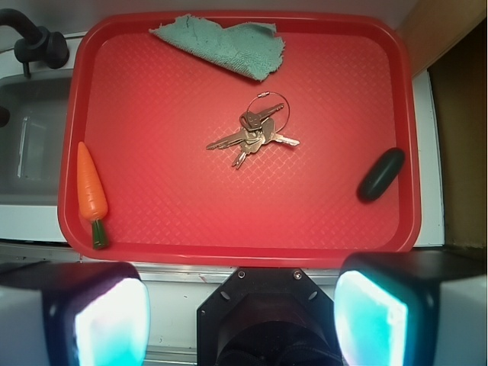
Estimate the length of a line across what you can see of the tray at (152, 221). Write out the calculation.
Physical span ≈ 42.0 cm
Opposite edges: (66, 134), (416, 143)
Apparent span = √((416 - 66)² + (143 - 134)²) = 350 px
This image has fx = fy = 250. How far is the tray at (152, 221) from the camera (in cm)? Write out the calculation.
Distance from the camera = focal length · physical span / apparent span = 250 · 42.0 / 350 = 30.0 cm
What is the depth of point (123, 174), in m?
0.303
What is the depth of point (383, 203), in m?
0.291
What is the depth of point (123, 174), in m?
0.303
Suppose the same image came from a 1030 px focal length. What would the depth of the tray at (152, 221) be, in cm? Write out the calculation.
Distance from the camera = focal length · physical span / apparent span = 1030 · 42.0 / 350 = 123.6 cm
